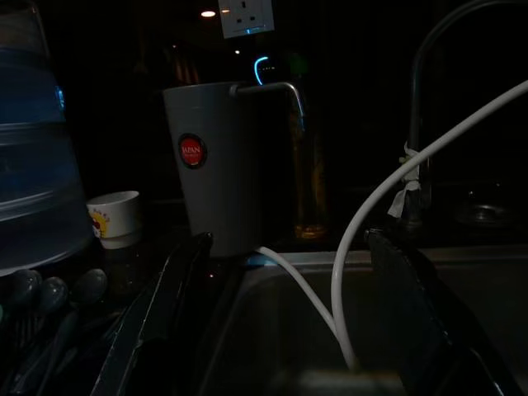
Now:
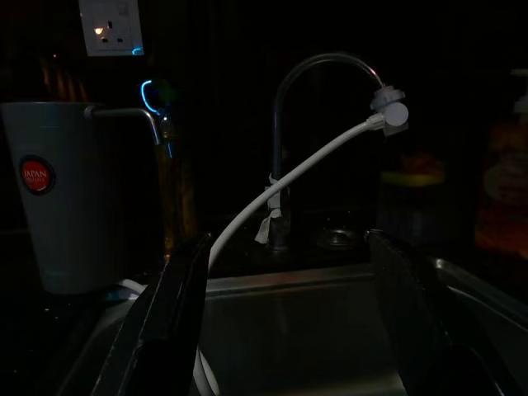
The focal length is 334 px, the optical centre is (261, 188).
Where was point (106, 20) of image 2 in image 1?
[240, 1]
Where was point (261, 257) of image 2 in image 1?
[392, 232]
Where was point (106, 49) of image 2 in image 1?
[240, 29]
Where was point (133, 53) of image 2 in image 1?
[264, 29]
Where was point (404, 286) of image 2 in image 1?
on the gripper
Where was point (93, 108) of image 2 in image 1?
[237, 86]
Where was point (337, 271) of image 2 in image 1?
[484, 251]
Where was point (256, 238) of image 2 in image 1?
[390, 212]
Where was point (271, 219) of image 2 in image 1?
[407, 192]
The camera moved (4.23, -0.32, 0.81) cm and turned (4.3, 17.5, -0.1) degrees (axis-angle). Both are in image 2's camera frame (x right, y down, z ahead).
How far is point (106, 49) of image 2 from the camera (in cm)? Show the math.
In image 1: (240, 29)
Lens distortion: small
Corrected for the turn = (240, 29) rotated by (-4.3, -17.5, 0.1) degrees = (135, 49)
Parallax in x = 135 − 106 = 29 px
Pixels from centre = 135 − 261 = -126 px
Depth = (focal length × move right − pixels from centre × move ahead) ÷ parallax = (334 × 4.23 − (-126) × 0.81) ÷ 29 = (1412.82 − (-102.06)) ÷ 29 = 1514.88 ÷ 29 = 52.2 cm
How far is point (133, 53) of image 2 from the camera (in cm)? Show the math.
In image 1: (264, 29)
Lens distortion: small
Corrected for the turn = (264, 29) rotated by (-4.3, -17.5, 0.1) degrees = (161, 53)
Parallax in x = 161 − 133 = 28 px
Pixels from centre = 161 − 261 = -100 px
Depth = (focal length × move right − pixels from centre × move ahead) ÷ parallax = (334 × 4.23 − (-100) × 0.81) ÷ 28 = (1412.82 − (-81)) ÷ 28 = 1493.82 ÷ 28 = 53.4 cm
